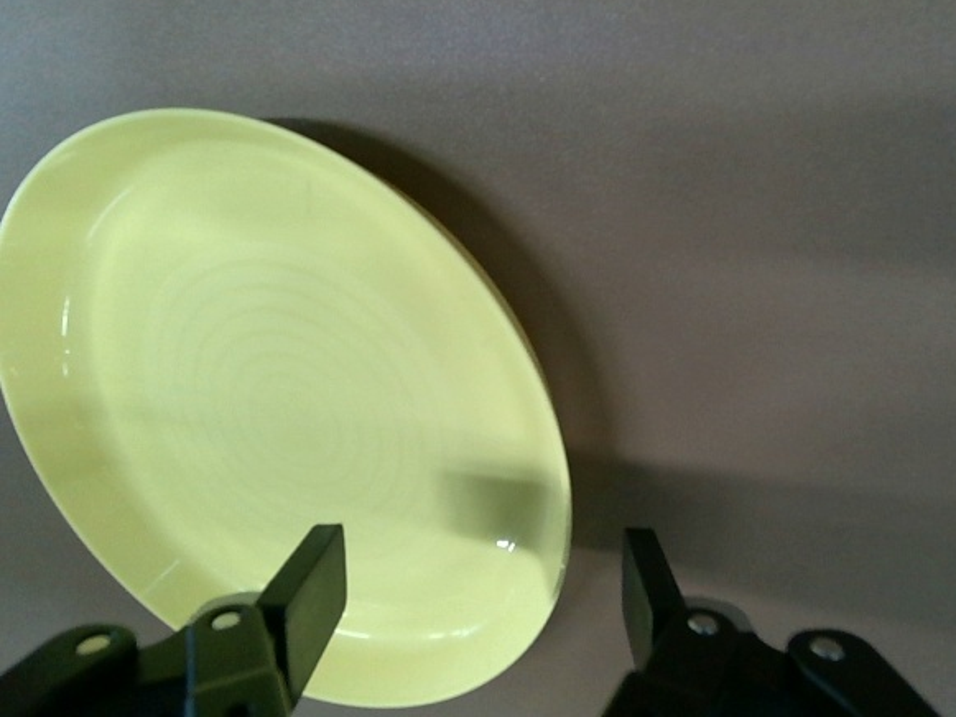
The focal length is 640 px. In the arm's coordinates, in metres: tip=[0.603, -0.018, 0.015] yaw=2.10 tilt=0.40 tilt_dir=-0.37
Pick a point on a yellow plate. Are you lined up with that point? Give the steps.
Yellow plate: at (254, 354)
Going straight down, the gripper lands at: (502, 530)
Error right in the picture ≈ -0.075 m
Error up in the picture ≈ 0.043 m
Picture right, in the arm's axes = (cos(yaw), sin(yaw)) = (cos(2.10), sin(2.10)) = (-0.505, 0.863)
Picture up, in the arm's axes = (-sin(yaw), cos(yaw)) = (-0.863, -0.505)
Move = error right × picture right + error up × picture up = -0.075 × (-0.505, 0.863) + 0.043 × (-0.863, -0.505) = (0.001, -0.086) m
Target = tip + move = (0.603, -0.018) + (0.001, -0.086) = (0.604, -0.104) m
Length of the move = √(0.001² + (-0.086)²) = 0.086 m
Lined up (within 0.02 m)? 0.086 ≥ 0.02, so no
